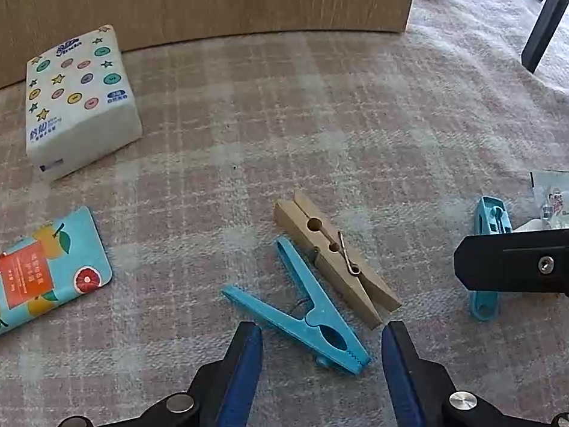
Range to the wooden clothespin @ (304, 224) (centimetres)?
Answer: 13.5 centimetres
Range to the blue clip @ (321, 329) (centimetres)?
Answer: 12.2 centimetres
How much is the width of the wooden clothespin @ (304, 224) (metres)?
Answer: 0.015 metres
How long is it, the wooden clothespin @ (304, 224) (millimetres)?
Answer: 52 millimetres
